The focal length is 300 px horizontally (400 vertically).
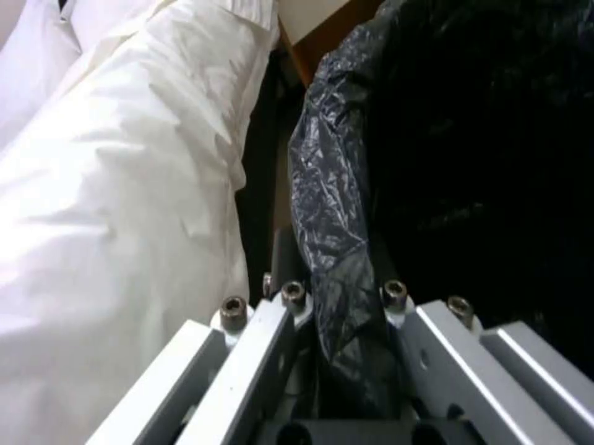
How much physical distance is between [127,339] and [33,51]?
147.8 centimetres

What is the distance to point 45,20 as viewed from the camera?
4.025 ft

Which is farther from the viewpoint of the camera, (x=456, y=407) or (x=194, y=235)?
(x=194, y=235)

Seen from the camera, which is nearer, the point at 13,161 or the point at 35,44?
the point at 13,161

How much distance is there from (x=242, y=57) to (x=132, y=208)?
20.43 inches

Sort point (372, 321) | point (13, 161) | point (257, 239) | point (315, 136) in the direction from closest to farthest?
point (372, 321) → point (315, 136) → point (13, 161) → point (257, 239)

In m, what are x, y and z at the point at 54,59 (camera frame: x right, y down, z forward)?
(-0.973, -0.487, 1.210)

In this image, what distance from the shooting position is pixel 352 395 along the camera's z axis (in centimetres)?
8.3

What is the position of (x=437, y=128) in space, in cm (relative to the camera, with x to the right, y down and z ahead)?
(8.4, -4.1, 17.9)

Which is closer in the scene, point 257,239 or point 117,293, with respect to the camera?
point 117,293

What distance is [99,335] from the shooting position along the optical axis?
227 mm

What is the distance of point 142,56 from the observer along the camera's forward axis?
44.6 centimetres

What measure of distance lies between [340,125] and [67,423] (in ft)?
0.742

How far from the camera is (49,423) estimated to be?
0.190 m

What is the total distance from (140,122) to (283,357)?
341 mm

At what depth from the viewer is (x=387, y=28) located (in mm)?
132

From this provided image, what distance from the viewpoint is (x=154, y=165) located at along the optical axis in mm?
334

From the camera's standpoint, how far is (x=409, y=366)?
0.088 meters

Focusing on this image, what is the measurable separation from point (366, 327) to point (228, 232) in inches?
13.31

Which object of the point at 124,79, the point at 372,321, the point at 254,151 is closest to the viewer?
the point at 372,321

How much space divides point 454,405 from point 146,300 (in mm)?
254

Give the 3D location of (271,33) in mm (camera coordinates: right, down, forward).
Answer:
(-69, -413, 886)

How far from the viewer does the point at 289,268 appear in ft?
0.361
